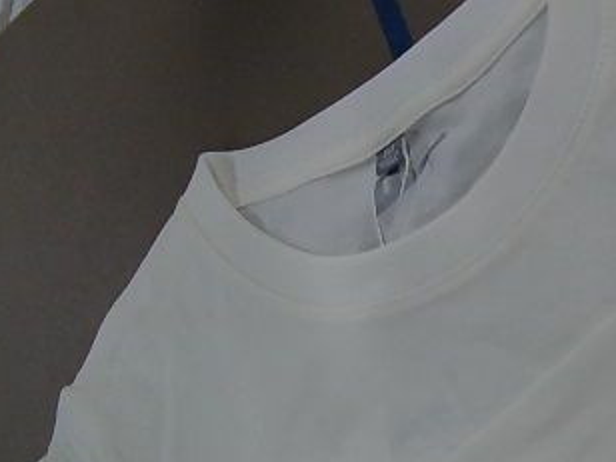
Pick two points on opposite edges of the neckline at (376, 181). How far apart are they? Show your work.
Physical size ≈ 17.4 cm
Opposite edges: (248, 279), (600, 12)
Apparent size = sqrt((600 - 248)^2 + (279 - 12)^2) = 442 px
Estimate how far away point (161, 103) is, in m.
0.425
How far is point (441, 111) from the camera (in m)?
0.343
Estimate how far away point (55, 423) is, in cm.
44.6
